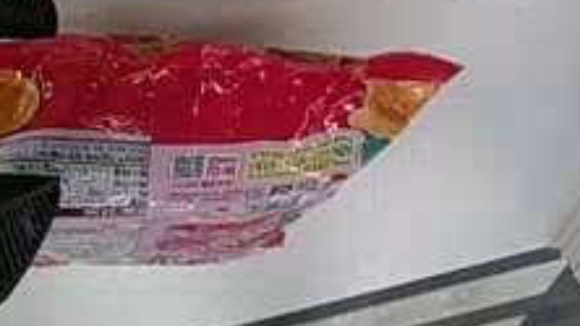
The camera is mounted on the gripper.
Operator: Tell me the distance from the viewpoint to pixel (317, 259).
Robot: Around 0.494 meters.
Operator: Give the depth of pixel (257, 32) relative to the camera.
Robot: Around 0.268 meters.
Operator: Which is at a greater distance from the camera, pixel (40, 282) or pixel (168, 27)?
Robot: Pixel (40, 282).
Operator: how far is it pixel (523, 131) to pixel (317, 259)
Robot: Around 0.195 meters.
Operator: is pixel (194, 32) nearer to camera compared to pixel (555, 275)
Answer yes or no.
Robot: Yes.
